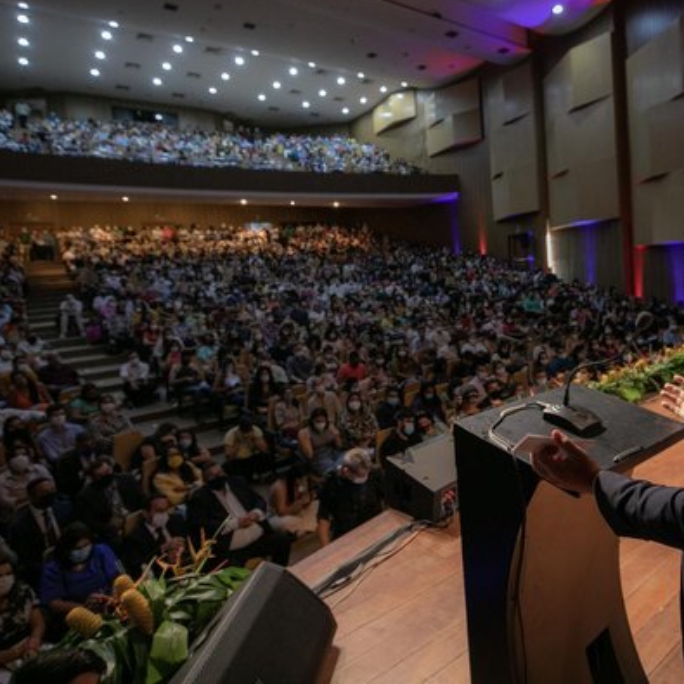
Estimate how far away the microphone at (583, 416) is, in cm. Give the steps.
Edges: (649, 312), (565, 429)
Real span across the view ≈ 26.8 cm
Span in the image = √((649 - 565)² + (429 - 312)²) = 144 px
Focal length ≈ 570 px
Distance = focal length × real span / span in the image = 570 × 26.8 / 144 = 106.1 cm
